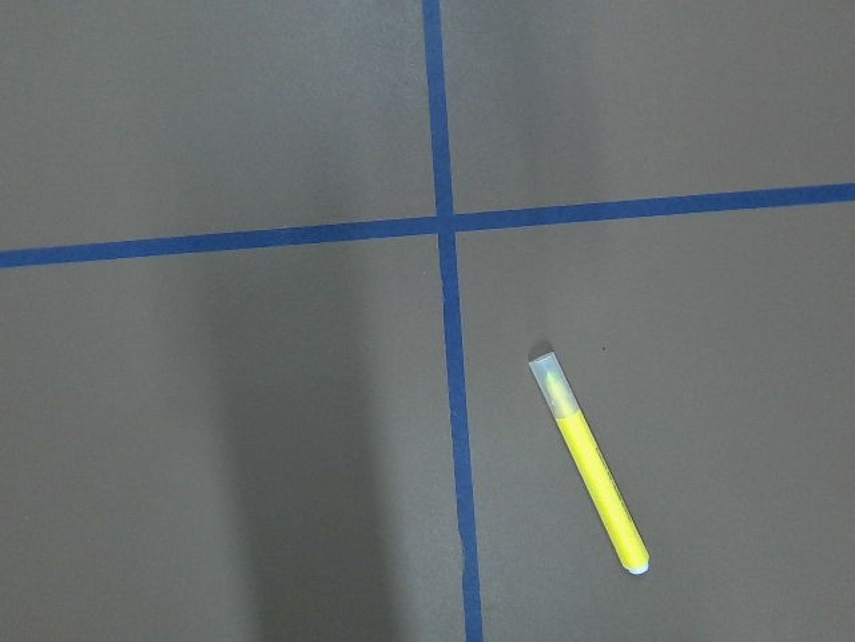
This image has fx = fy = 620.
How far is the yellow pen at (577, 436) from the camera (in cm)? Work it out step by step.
Real size ≈ 13.6 cm
Opposite edges: (541, 357), (641, 573)
Apparent size = sqrt((641 - 541)^2 + (573 - 357)^2) = 238 px
Depth = focal length * real size / apparent size = 620 * 13.6 / 238 = 35.4 cm
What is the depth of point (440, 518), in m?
0.365
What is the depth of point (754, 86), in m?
0.350
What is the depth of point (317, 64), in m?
0.358
